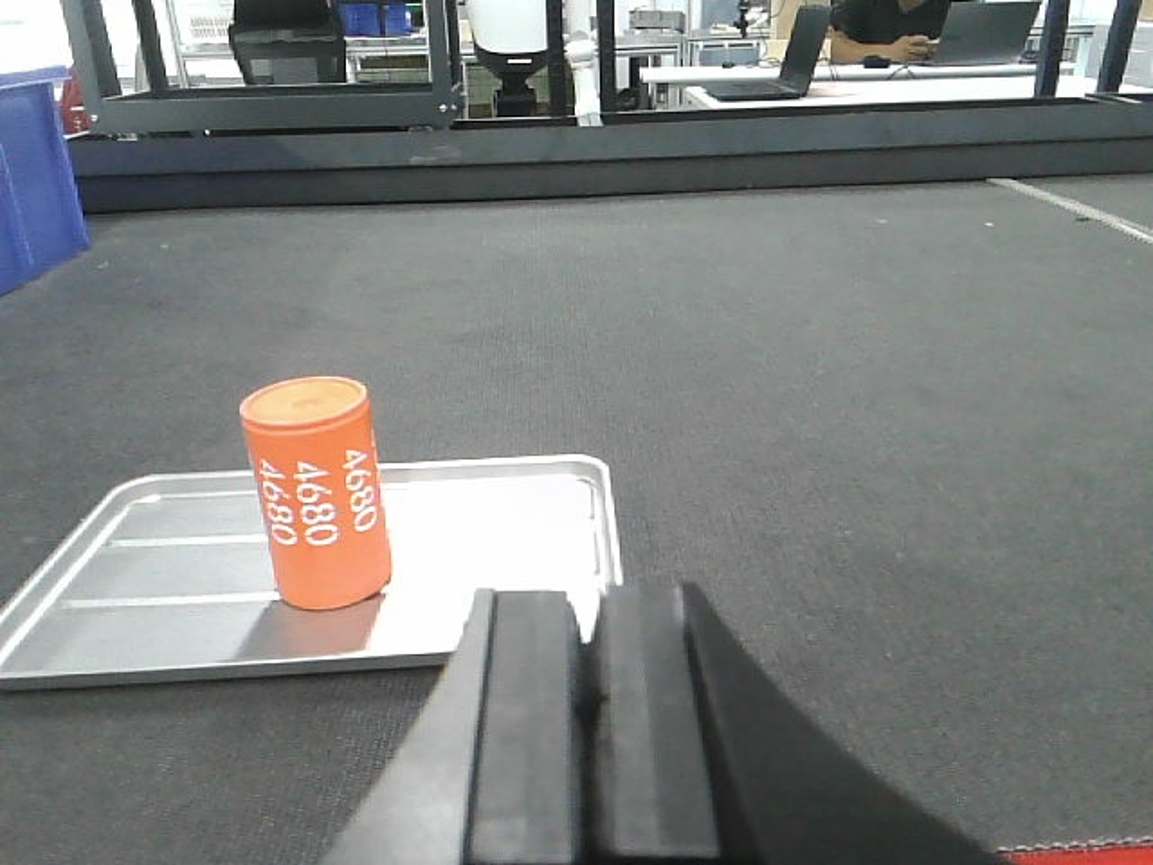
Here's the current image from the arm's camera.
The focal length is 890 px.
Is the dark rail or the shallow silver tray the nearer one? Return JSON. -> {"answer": "shallow silver tray"}
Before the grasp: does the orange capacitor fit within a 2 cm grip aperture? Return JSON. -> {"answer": false}
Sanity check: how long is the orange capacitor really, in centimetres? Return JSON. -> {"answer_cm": 9.0}
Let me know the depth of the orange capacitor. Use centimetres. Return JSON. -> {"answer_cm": 32.5}
